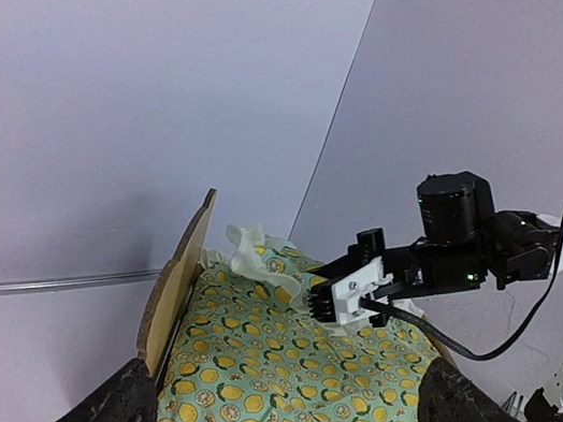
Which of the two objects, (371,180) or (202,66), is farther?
(371,180)

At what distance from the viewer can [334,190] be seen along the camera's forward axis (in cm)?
97.6

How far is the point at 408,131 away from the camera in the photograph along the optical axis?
826 mm

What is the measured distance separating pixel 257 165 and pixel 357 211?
0.28 meters

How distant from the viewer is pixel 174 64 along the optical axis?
60.9 cm

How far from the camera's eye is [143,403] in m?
0.09

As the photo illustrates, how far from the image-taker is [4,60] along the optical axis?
40.5 centimetres

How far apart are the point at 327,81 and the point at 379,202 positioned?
0.34 metres

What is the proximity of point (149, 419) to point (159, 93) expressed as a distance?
24.34 inches

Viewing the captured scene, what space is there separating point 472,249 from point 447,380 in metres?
0.29

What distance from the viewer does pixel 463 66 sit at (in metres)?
0.72

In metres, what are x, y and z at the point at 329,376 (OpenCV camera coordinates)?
(0.059, 0.211, 0.433)

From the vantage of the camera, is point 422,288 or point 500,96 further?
point 500,96

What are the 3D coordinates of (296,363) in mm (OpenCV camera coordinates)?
(18, 194, 442)

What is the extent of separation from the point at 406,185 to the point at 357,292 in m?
0.59

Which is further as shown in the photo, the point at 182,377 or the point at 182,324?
the point at 182,324

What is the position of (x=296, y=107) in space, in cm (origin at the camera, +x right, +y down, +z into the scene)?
(3.4, -24.8, 86.4)

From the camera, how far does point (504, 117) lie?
66.9 cm

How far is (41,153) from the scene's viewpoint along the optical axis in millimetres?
510

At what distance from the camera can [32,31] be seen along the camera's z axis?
0.41 meters

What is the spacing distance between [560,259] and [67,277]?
2.559 ft

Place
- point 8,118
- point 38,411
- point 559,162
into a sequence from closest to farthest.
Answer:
point 38,411
point 8,118
point 559,162

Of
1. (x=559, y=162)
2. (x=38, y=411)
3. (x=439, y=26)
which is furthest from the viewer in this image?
(x=439, y=26)
